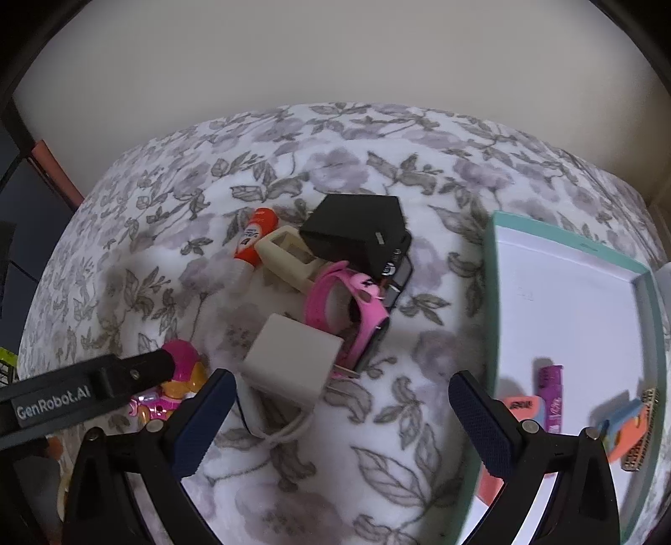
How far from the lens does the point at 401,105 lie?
29.7 centimetres

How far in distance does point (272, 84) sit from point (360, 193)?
30.6 cm

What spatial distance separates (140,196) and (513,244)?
1.620ft

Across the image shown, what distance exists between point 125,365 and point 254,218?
154 millimetres

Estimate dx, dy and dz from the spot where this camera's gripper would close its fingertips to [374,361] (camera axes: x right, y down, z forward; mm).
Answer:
(21, 6, 31)

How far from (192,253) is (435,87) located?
385mm

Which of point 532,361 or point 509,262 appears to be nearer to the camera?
point 532,361

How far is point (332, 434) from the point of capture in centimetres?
14.3

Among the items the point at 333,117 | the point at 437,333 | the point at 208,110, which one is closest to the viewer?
the point at 437,333

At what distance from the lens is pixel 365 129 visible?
27.2 centimetres

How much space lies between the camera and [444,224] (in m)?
0.197

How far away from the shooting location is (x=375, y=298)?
5.15 inches

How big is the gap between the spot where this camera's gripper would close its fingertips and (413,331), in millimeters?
60

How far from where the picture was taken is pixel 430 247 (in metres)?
0.189

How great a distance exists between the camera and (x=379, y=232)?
0.130 metres

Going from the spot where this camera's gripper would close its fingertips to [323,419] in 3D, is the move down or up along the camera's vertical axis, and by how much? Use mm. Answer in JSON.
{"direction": "down", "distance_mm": 41}

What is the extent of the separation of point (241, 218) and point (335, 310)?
13.1 centimetres

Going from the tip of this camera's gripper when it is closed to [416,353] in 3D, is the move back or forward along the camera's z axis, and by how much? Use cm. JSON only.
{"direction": "forward", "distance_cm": 2.9}

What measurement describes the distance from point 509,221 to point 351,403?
0.176m

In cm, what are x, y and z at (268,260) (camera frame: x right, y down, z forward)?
(-5.0, -2.5, 17.5)

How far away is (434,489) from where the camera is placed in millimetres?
118

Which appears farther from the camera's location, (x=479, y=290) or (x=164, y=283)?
(x=164, y=283)

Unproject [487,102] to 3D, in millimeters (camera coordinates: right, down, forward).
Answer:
(216, -284, 252)

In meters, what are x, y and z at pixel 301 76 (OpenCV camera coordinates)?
(-0.062, -0.346, 0.297)

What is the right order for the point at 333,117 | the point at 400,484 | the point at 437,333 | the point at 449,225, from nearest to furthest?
the point at 400,484
the point at 437,333
the point at 449,225
the point at 333,117

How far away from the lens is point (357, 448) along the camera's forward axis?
137mm

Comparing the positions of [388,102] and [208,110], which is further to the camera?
[208,110]
